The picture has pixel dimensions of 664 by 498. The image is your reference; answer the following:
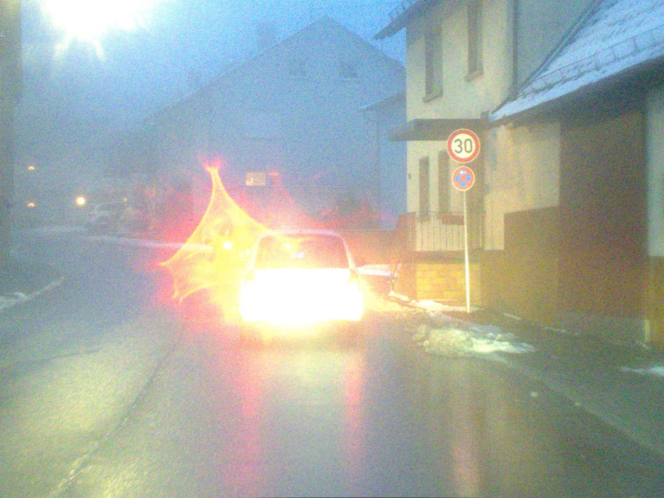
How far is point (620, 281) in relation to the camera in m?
19.0

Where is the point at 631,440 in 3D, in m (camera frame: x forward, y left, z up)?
(10.33, -2.18, -1.39)

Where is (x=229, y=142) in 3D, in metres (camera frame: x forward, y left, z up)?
(64.85, 4.69, 4.81)

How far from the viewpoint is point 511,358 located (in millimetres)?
15967

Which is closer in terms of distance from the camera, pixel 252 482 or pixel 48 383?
pixel 252 482

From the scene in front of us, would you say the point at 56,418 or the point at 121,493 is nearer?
the point at 121,493

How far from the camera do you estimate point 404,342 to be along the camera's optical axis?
56.0 ft

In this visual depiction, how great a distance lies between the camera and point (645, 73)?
56.3ft

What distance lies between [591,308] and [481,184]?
4817mm

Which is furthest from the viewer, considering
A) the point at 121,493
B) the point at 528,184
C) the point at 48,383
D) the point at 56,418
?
the point at 528,184

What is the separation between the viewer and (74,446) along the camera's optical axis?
992cm

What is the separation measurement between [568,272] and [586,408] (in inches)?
395

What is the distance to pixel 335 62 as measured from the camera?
66.4 metres

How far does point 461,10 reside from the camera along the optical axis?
28.6 meters

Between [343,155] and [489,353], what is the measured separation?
165 feet

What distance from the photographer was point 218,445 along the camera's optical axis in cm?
991

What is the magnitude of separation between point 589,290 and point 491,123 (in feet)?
16.8

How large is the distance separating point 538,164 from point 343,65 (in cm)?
4347

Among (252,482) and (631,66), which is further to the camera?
(631,66)

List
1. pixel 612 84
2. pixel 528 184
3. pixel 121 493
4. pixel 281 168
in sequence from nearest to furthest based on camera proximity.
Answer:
1. pixel 121 493
2. pixel 612 84
3. pixel 528 184
4. pixel 281 168

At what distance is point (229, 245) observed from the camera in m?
30.1

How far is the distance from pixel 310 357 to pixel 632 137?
207 inches

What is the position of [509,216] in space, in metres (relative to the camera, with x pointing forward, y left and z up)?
(25.18, -3.15, 0.57)
